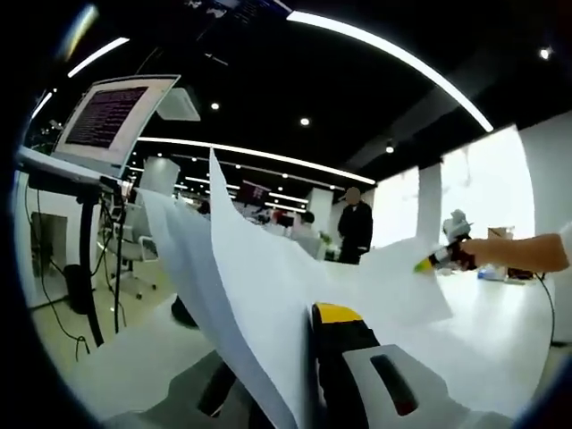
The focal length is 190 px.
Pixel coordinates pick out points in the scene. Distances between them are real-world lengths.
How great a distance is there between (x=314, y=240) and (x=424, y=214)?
85.87 inches

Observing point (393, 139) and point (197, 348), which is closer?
point (197, 348)

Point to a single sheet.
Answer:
(402, 290)

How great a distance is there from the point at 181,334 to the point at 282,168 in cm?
565.1

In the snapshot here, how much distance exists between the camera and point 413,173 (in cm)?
353.0

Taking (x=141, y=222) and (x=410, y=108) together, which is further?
(x=410, y=108)

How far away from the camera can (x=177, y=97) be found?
6.449 feet

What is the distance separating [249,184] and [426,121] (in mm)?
3118

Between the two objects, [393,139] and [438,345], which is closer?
[438,345]

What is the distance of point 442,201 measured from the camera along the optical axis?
2.612 metres

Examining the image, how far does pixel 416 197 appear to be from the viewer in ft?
10.894

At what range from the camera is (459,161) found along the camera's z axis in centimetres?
226.4

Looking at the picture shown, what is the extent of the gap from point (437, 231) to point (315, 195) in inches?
165.55

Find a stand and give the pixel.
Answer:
(88,246)

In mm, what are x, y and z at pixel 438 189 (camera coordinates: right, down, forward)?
(2446, -472, 2753)

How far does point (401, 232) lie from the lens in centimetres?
360.8

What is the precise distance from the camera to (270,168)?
18.246 feet

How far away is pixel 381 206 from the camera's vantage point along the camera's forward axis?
4632 mm

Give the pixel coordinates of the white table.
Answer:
[500, 340]

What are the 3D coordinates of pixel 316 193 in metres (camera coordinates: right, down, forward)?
(0.451, -0.723, 6.283)
